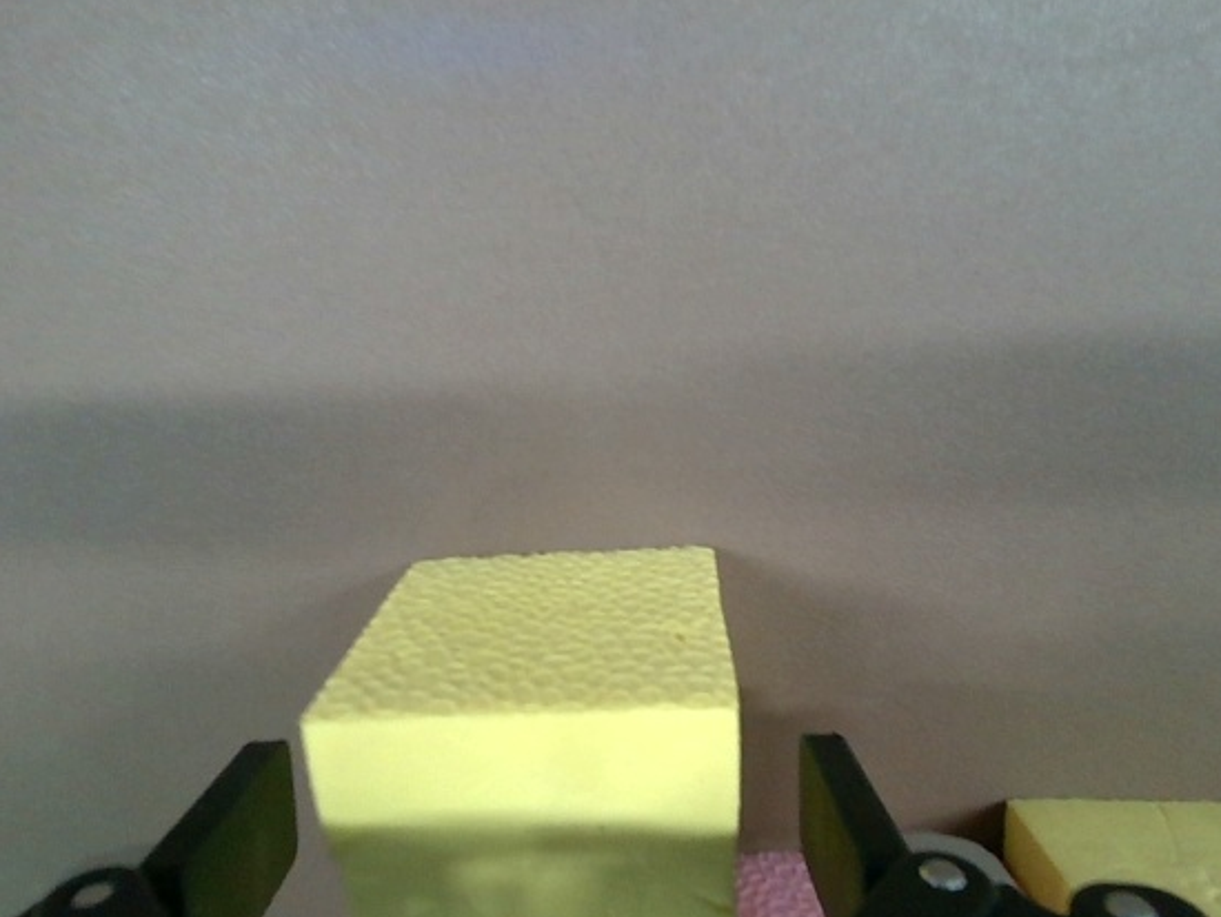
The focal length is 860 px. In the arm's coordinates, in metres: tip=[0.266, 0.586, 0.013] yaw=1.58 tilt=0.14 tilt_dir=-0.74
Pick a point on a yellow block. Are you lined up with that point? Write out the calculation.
Yellow block: at (525, 733)
Spot straight below the gripper: (550, 751)
Gap right in the picture ~ 0.004 m
Gap up in the picture ~ 0.031 m
Picture right, in the arm's axes = (cos(yaw), sin(yaw)) = (cos(1.58), sin(1.58)) = (-0.009, 1.000)
Picture up, in the arm's axes = (-sin(yaw), cos(yaw)) = (-1.000, -0.009)
Move = gap right * picture right + gap up * picture up = 0.004 * (-0.009, 1.000) + 0.031 * (-1.000, -0.009) = (-0.031, 0.004) m
Target = tip + move = (0.266, 0.586) + (-0.031, 0.004) = (0.235, 0.590) m
Distance to move = sqrt((-0.031)**2 + 0.004**2) = 0.031 m
Lined up (within 0.02 m)? 0.031 >= 0.02, so no
